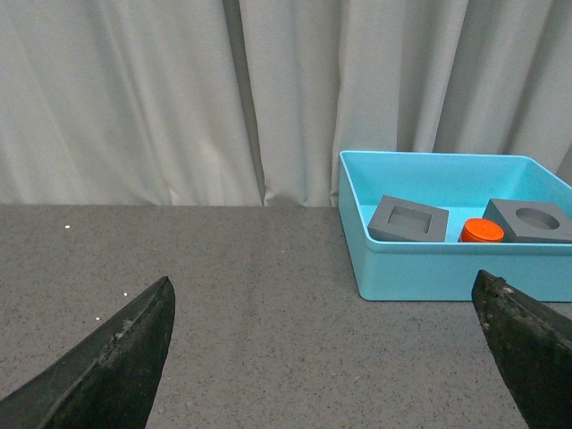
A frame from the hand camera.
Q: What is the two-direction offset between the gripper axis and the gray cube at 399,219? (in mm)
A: 141 mm to the right, then 168 mm down
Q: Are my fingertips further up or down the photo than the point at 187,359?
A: up
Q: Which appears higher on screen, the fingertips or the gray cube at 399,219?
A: the gray cube at 399,219
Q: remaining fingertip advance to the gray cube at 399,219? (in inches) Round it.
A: 13 in
